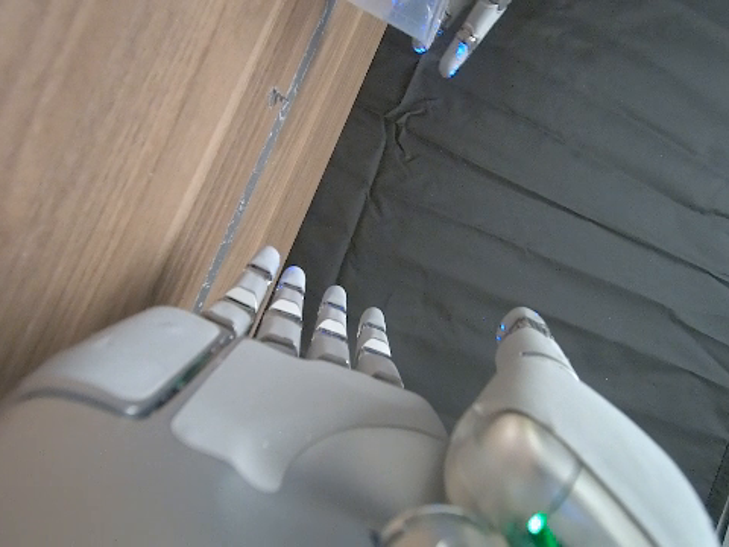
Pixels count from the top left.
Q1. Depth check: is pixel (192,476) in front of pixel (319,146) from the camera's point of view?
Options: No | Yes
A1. Yes

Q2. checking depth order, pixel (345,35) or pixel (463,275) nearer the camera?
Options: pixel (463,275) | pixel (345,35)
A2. pixel (345,35)

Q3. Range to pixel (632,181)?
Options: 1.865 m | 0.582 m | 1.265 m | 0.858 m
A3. 0.582 m

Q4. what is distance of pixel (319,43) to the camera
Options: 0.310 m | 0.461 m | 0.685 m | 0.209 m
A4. 0.310 m

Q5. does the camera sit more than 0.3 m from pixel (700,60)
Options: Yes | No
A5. Yes

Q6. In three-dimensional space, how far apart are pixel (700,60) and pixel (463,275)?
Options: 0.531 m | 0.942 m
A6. 0.531 m

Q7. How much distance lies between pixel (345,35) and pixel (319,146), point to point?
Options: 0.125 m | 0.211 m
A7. 0.125 m

